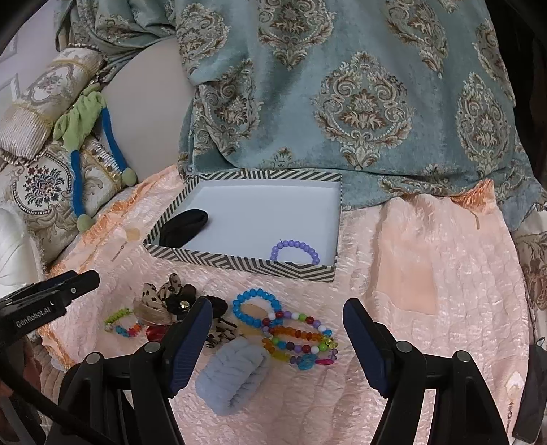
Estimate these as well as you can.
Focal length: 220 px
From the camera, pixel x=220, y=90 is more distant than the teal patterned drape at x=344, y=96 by 2.5 in.
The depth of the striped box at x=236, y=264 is 12.0 in.
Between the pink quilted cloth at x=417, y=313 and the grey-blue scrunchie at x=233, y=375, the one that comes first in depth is the grey-blue scrunchie.
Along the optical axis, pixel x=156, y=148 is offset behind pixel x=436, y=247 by 15.3 in.
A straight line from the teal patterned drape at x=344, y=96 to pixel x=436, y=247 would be 13.3 in long.
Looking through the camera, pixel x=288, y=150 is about 18.9 in away.
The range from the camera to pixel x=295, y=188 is 17.7 in.
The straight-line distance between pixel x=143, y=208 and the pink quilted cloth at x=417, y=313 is 24.0 in.
